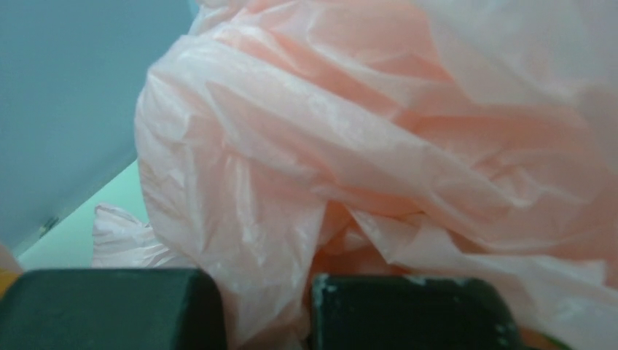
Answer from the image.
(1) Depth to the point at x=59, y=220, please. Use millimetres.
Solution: 629 millimetres.
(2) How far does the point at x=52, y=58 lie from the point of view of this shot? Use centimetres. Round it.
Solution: 55 centimetres.
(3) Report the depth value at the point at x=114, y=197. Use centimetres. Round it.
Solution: 66 centimetres.
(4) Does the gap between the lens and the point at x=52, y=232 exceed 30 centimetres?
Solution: Yes.
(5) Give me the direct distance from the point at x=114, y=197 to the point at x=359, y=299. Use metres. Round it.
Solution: 0.75 metres.
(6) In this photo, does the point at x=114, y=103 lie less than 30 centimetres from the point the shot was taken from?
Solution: No.
